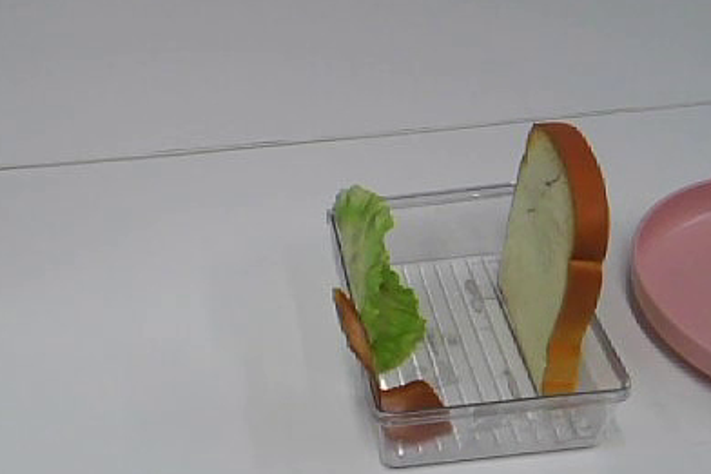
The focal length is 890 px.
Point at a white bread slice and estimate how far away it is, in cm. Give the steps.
Location: (557, 222)
Endpoints: (535, 386), (572, 126)
Span in pixels = √((572 - 535)² + (386 - 126)²) = 263 px
Real span ≈ 14.5 cm
Depth = focal length × real span / span in pixels = 890 × 14.5 / 263 = 49.1 cm
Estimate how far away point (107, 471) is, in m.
0.499
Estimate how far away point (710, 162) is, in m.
0.676
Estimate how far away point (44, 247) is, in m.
0.646
